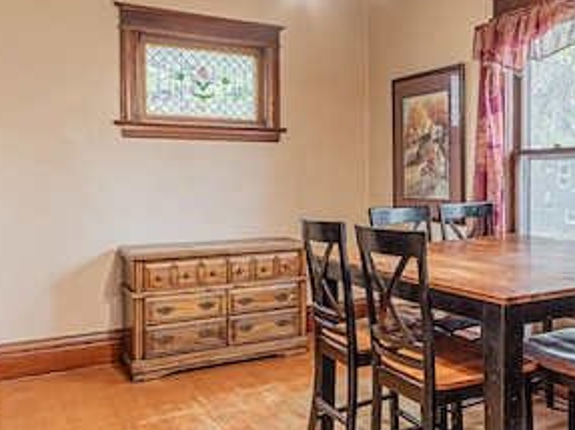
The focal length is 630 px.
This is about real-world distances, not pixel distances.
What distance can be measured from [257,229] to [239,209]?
0.21 m

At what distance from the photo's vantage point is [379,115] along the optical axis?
16.3ft

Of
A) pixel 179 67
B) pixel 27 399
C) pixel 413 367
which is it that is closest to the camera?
pixel 413 367

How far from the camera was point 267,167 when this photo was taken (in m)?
4.81

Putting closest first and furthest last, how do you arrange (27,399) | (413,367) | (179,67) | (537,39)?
(413,367) → (537,39) → (27,399) → (179,67)

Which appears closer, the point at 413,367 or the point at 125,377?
the point at 413,367

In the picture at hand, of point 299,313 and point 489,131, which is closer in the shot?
point 489,131

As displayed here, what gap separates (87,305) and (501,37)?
3.11 metres

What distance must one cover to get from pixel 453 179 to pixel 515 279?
7.29 ft

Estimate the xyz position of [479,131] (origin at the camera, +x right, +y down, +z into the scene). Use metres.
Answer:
(1.18, -0.52, 3.70)

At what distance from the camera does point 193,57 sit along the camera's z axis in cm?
459

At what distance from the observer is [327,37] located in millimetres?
4963

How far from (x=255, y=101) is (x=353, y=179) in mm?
1008

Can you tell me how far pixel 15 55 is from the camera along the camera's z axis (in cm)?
415

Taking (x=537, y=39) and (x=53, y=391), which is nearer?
(x=537, y=39)

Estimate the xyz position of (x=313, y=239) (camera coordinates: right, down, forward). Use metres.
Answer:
(0.11, 0.09, 2.36)

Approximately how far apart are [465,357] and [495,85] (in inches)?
79.4

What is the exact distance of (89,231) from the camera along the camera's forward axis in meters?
4.37

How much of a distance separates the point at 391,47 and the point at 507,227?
184 centimetres

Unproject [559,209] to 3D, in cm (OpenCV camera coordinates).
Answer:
(155, -3, 338)

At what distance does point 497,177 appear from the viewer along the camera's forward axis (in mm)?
3592

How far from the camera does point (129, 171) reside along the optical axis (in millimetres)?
4438

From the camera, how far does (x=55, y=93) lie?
424 centimetres
